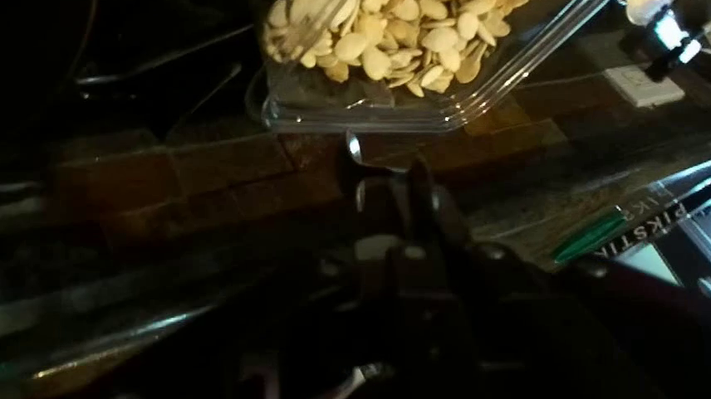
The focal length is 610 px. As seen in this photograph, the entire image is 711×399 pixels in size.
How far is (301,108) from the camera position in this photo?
287mm

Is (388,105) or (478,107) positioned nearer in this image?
(388,105)

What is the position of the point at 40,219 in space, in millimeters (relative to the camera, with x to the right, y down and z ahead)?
(-205, 13, 383)

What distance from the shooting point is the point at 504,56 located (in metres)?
0.359

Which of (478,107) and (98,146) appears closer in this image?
(478,107)

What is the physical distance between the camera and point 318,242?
47.0 centimetres

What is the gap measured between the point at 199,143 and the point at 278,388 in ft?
1.248

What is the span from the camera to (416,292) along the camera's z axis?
109 millimetres

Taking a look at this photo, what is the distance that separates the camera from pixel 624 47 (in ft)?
2.732

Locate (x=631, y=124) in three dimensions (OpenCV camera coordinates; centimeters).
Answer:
(32.1, -9.0, 73.8)

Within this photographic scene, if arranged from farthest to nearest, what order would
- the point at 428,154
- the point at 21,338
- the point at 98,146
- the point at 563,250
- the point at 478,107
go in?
the point at 563,250 > the point at 428,154 > the point at 98,146 > the point at 478,107 > the point at 21,338

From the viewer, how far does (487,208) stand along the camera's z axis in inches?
19.80

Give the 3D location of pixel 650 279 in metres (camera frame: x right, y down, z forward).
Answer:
(0.057, 0.015, 0.125)

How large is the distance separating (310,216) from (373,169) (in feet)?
0.279

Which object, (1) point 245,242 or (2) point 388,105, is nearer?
(2) point 388,105

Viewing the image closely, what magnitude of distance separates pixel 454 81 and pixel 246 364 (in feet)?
0.944

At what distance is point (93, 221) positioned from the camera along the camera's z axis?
39.8cm

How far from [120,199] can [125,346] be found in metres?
0.126

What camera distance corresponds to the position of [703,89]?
85.5cm

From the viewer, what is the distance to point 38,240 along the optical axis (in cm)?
37.5

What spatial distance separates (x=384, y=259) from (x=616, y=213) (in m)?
0.577

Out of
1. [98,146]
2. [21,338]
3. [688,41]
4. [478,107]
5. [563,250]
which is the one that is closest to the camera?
[21,338]

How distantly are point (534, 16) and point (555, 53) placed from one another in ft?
1.466
